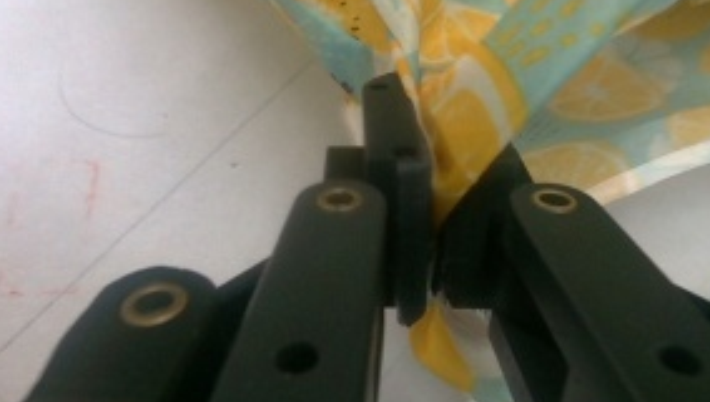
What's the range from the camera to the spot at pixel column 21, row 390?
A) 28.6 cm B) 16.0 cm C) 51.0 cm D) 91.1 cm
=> B)
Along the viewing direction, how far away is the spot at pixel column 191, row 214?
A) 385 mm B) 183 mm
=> B)
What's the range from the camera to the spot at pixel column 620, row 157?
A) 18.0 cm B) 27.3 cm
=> A)
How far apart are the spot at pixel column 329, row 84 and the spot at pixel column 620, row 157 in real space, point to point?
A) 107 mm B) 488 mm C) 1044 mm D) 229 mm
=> A)
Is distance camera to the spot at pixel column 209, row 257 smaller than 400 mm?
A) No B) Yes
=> B)
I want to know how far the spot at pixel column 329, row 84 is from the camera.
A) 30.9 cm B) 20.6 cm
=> B)
